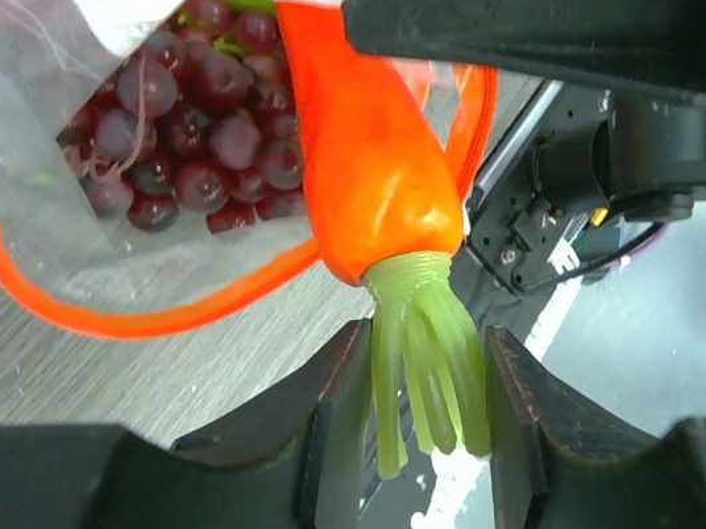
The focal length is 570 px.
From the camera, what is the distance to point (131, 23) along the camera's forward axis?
6.72 inches

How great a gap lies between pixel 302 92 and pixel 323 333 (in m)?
0.206

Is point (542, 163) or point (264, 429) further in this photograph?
point (542, 163)

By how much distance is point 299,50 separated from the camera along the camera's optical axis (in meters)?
0.158

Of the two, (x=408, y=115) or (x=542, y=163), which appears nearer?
(x=408, y=115)

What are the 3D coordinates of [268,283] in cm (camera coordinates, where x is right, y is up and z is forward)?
(-2.9, -0.7, 21.0)

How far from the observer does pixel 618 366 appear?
46.8cm

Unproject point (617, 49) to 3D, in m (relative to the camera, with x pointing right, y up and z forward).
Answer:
(0.056, 0.046, 0.115)

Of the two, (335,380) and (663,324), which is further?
(663,324)

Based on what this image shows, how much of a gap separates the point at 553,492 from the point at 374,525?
318mm

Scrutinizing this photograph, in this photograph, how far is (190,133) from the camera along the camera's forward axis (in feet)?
0.780

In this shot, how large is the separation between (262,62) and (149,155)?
0.225 feet

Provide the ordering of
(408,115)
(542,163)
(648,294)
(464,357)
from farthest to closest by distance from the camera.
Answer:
(648,294) → (542,163) → (408,115) → (464,357)

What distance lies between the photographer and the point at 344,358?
114mm

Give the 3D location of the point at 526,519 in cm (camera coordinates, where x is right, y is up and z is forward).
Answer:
(2.5, -3.6, 7.8)

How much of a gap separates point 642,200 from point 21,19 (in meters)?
0.310

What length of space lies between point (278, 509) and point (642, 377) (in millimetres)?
504

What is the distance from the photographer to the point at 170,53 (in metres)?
0.228

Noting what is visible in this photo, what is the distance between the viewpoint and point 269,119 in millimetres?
255

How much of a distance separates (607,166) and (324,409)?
0.334m

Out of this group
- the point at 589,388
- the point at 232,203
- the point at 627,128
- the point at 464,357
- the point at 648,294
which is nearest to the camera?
the point at 464,357

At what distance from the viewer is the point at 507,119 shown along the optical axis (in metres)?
0.417

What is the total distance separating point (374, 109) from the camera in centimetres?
14.5
